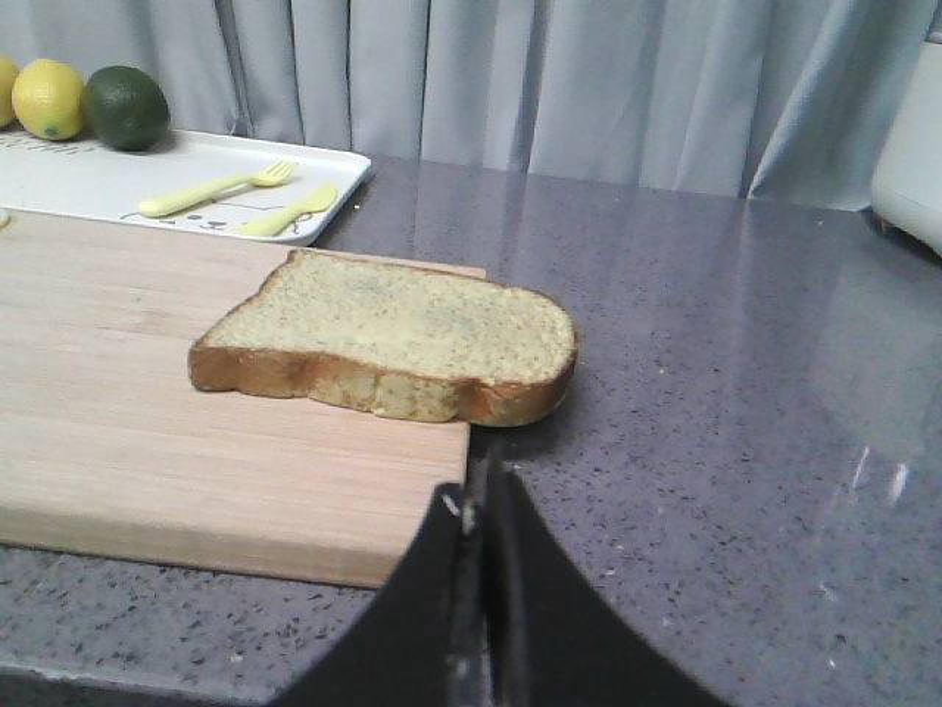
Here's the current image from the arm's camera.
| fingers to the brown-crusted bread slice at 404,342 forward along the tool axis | 168 mm |
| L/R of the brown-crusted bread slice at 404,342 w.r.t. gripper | left |
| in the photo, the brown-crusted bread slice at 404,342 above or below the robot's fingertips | above |
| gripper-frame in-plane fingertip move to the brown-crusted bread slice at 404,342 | left: 29 mm and down: 31 mm |
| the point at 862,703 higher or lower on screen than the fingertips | lower |
